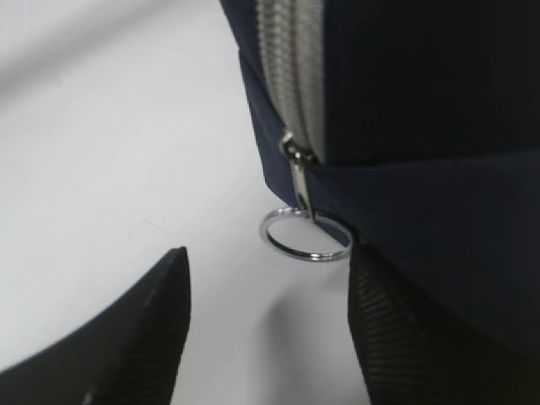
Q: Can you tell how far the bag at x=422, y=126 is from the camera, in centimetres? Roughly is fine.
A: around 8 centimetres
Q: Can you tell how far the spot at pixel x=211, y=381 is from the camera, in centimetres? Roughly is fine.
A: around 16 centimetres
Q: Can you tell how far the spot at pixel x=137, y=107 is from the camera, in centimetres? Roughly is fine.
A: around 31 centimetres
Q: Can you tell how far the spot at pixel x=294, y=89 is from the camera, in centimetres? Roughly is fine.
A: around 8 centimetres
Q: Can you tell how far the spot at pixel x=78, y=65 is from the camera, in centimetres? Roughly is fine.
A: around 38 centimetres
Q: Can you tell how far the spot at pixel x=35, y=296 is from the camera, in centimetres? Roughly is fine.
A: around 22 centimetres
